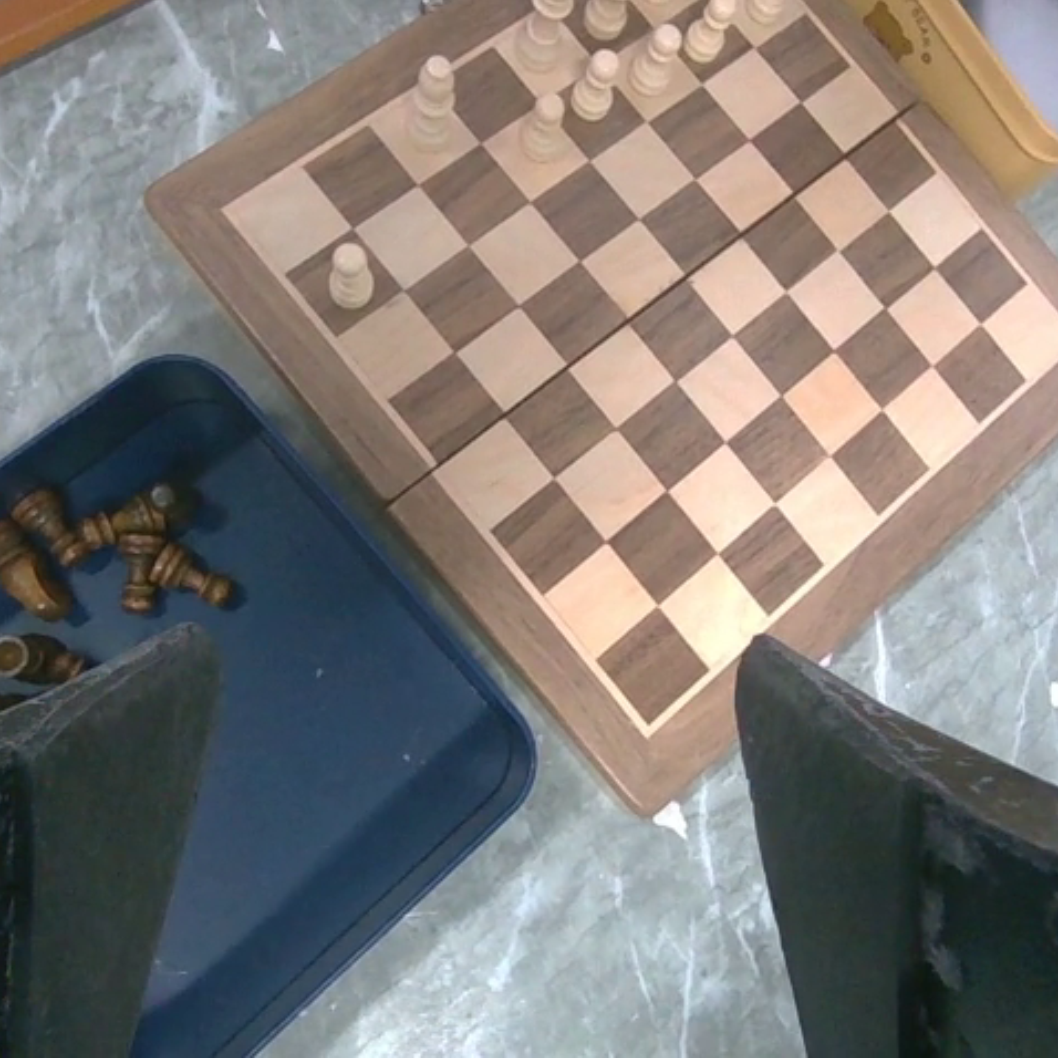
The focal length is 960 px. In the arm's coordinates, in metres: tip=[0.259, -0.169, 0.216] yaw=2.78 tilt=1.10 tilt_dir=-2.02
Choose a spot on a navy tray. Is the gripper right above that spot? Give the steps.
Navy tray: at (368, 769)
Going straight down, the gripper lands at: (396, 691)
Error right in the picture ≈ -0.009 m
Error up in the picture ≈ -0.028 m
Picture right, in the arm's axes = (cos(yaw), sin(yaw)) = (cos(2.78), sin(2.78)) = (-0.935, 0.354)
Picture up, in the arm's axes = (-sin(yaw), cos(yaw)) = (-0.354, -0.935)
Move = error right × picture right + error up × picture up = -0.009 × (-0.935, 0.354) + (-0.028) × (-0.354, -0.935) = (0.018, 0.023) m
New position = tip + move = (0.259, -0.169) + (0.018, 0.023) = (0.277, -0.146) m
Length of the move = √(0.018² + 0.023²) = 0.029 m
Lined up (within 0.02 m)? 0.029 ≥ 0.02, so no
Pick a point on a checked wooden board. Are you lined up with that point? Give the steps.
Checked wooden board: at (720, 348)
Going straight down, the gripper lands at: (396, 691)
Error right in the picture ≈ 0.118 m
Error up in the picture ≈ 0.132 m
Picture right, in the arm's axes = (cos(yaw), sin(yaw)) = (cos(2.78), sin(2.78)) = (-0.935, 0.354)
Picture up, in the arm's axes = (-sin(yaw), cos(yaw)) = (-0.354, -0.935)
Move = error right × picture right + error up × picture up = 0.118 × (-0.935, 0.354) + 0.132 × (-0.354, -0.935) = (-0.157, -0.082) m
New position = tip + move = (0.259, -0.169) + (-0.157, -0.082) = (0.102, -0.251) m
Length of the move = √((-0.157)² + (-0.082)²) = 0.177 m
Lined up (within 0.02 m)? 0.177 ≥ 0.02, so no
